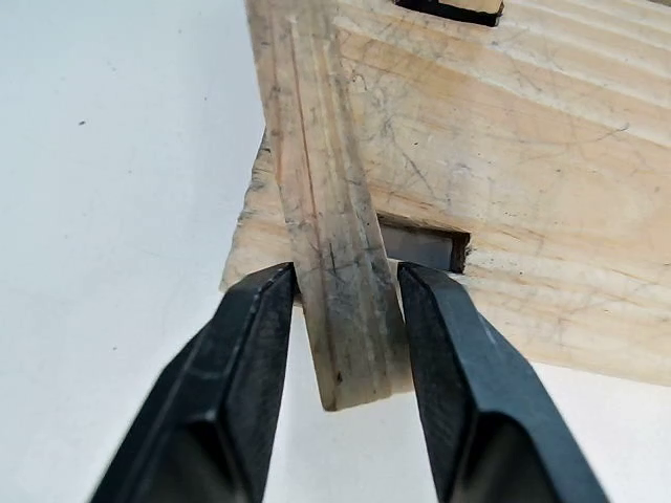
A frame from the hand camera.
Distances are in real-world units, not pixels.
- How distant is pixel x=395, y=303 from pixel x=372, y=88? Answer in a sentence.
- Pixel x=395, y=303 lies at a distance from pixel x=372, y=88 of about 8.4 centimeters.
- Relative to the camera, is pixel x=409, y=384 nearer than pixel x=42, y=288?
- Yes.
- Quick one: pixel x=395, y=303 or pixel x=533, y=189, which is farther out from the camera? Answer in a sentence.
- When pixel x=533, y=189 and pixel x=395, y=303 are compared by camera distance, the farther is pixel x=533, y=189.
